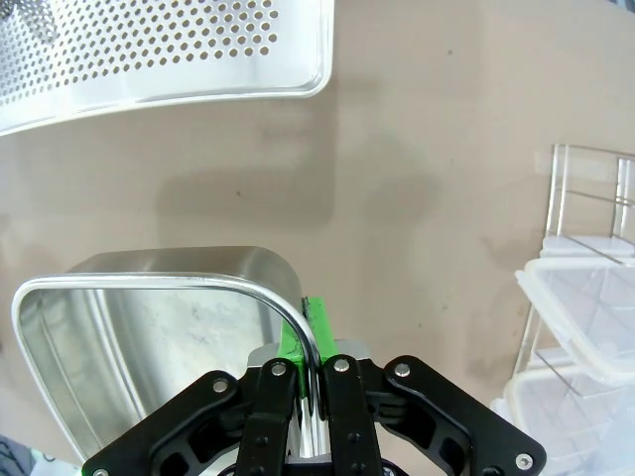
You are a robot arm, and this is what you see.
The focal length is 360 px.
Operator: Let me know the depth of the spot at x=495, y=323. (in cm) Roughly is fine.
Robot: 29 centimetres.
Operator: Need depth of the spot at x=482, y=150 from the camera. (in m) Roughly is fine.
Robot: 0.26 metres.
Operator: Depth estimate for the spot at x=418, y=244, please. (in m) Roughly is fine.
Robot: 0.27 metres.
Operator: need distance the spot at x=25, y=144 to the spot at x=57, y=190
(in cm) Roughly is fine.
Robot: 7 centimetres.
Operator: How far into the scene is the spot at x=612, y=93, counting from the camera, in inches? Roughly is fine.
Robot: 9 inches.
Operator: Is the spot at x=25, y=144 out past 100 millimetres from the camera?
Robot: Yes.
